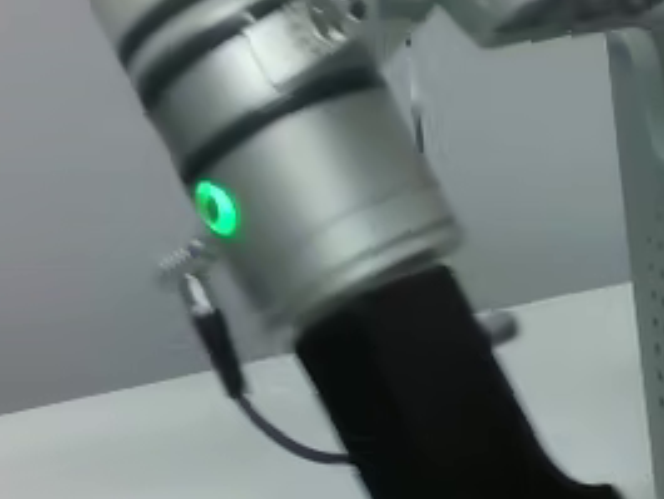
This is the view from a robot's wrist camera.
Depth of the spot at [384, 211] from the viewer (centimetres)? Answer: 39 centimetres.
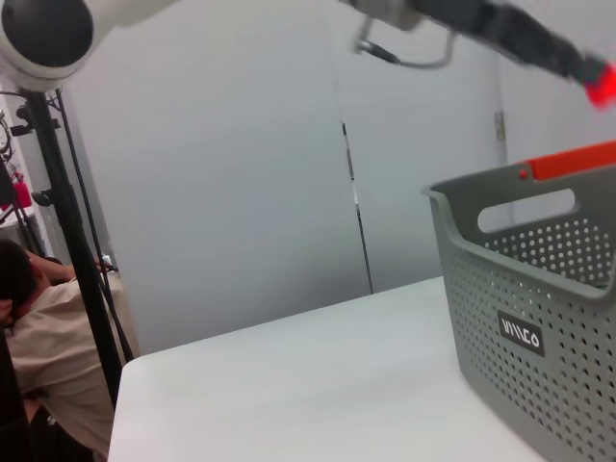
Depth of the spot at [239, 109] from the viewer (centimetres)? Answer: 91 centimetres.
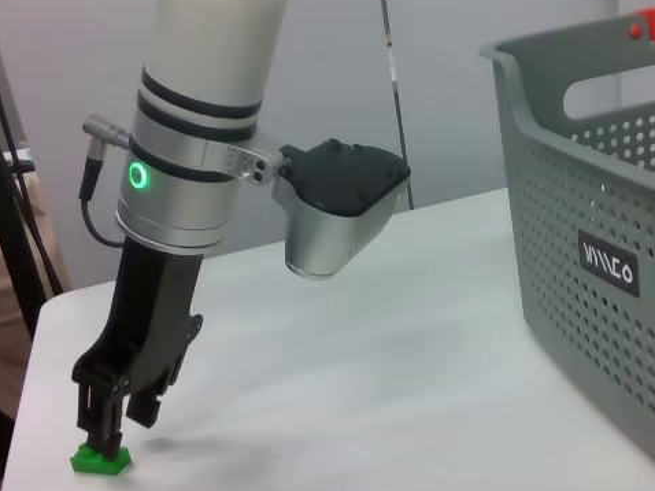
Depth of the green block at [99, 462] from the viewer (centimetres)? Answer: 51 centimetres.
